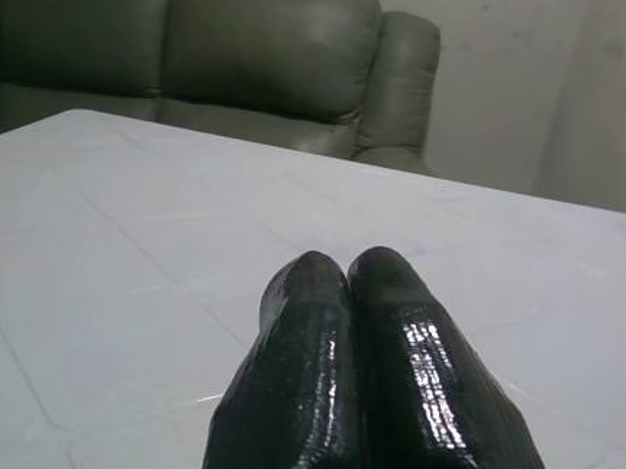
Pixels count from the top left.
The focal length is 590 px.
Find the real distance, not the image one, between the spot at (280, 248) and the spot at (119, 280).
About 13 centimeters, straight-line.
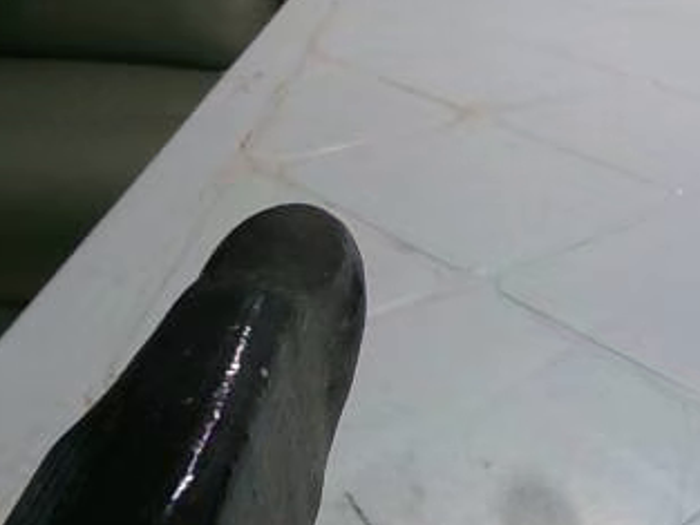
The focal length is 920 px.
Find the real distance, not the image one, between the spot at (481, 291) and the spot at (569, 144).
About 14 centimeters, straight-line.
